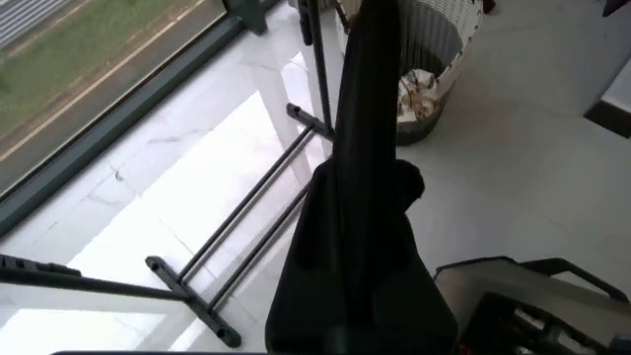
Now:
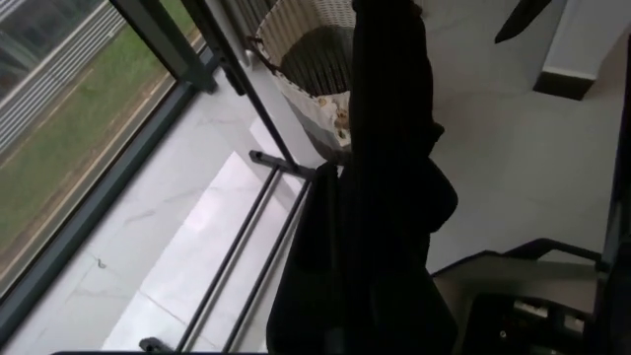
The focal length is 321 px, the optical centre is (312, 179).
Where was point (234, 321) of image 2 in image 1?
[239, 262]
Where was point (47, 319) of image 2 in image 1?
[59, 215]
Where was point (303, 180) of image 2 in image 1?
[332, 147]
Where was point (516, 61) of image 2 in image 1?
[574, 83]
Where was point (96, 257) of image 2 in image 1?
[114, 168]
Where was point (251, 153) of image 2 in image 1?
[289, 106]
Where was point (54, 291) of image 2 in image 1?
[69, 190]
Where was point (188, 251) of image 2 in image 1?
[207, 186]
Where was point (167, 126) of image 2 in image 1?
[207, 57]
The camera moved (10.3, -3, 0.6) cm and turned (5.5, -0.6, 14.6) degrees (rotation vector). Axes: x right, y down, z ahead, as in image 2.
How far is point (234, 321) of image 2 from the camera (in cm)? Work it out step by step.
Match in image 1: (239, 262)
Lens distortion: small
Corrected for the turn = (239, 262) rotated by (-5.5, 0.6, -14.6) degrees = (268, 311)
Parallax in x = 268 - 234 = 34 px
Pixels from centre = 268 - 312 = -44 px
Depth = (focal length · move right - pixels from centre · move ahead) / parallax = (321 · 10.3 - (-44) · 0.6) / 34 = (3306.3 - (-26.4)) / 34 = 3332.7 / 34 = 98.0 cm
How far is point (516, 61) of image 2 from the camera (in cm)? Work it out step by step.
Match in image 1: (574, 83)
Lens distortion: small
Corrected for the turn = (574, 83) rotated by (-5.5, 0.6, -14.6) degrees = (543, 54)
Parallax in x = 543 - 516 = 27 px
Pixels from centre = 543 - 312 = 231 px
Depth = (focal length · move right - pixels from centre · move ahead) / parallax = (321 · 10.3 - 231 · 0.6) / 27 = (3306.3 - 138.6) / 27 = 3167.7 / 27 = 117.3 cm
